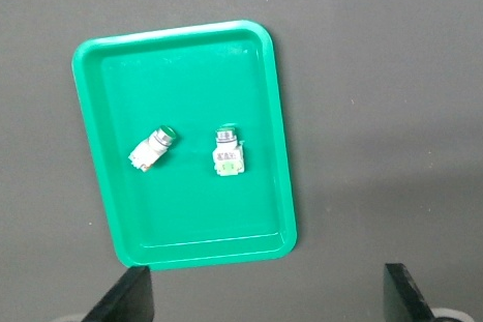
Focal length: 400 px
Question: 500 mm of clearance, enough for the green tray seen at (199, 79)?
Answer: Yes

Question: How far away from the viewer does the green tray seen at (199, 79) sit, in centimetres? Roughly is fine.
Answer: 55 cm

